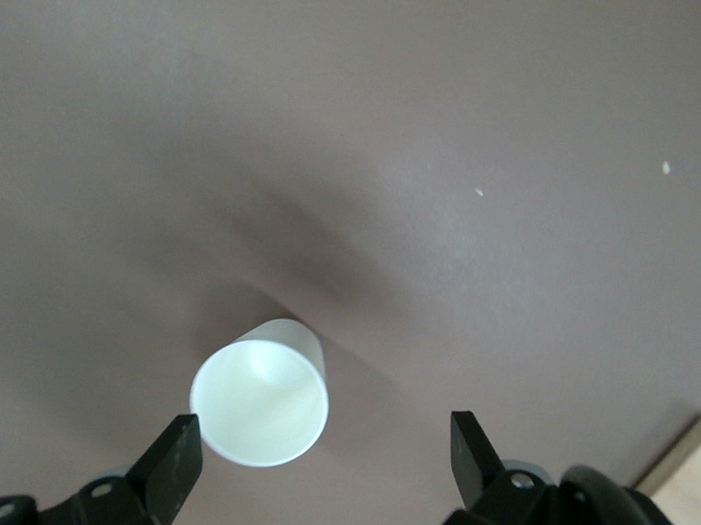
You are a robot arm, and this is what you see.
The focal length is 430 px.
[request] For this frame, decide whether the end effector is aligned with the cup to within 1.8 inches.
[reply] no
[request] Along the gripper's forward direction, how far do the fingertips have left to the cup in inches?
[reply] Roughly 3.2 inches ahead of the tips.
